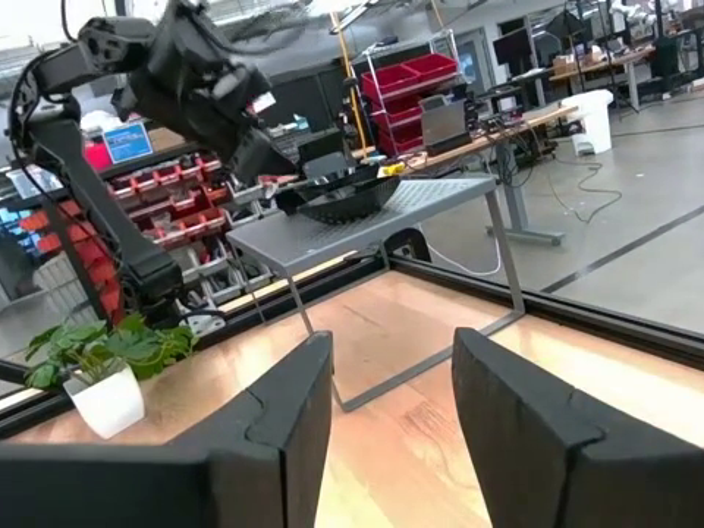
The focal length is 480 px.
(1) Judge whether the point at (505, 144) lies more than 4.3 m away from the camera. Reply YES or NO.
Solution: NO
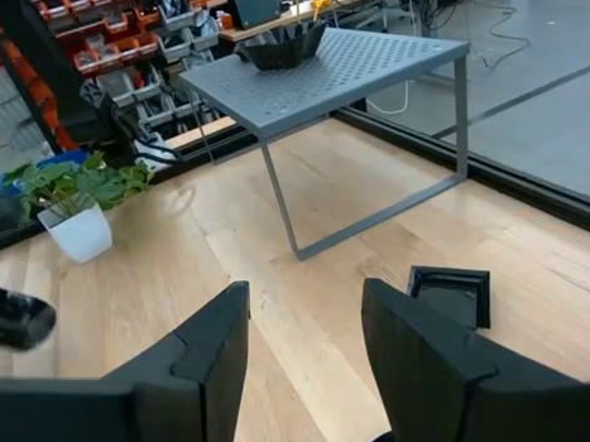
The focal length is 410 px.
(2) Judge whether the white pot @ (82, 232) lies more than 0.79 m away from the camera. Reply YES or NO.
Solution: NO
